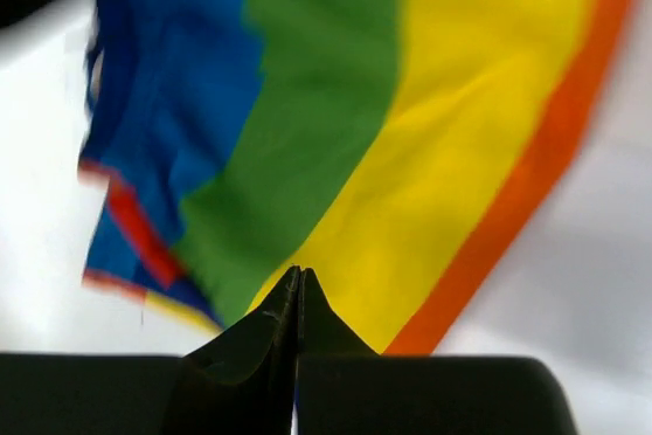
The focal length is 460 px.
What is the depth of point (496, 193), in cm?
20.2
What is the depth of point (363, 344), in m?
0.085
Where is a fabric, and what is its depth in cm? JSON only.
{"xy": [359, 111], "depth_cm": 22.0}
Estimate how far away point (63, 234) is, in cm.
36.6
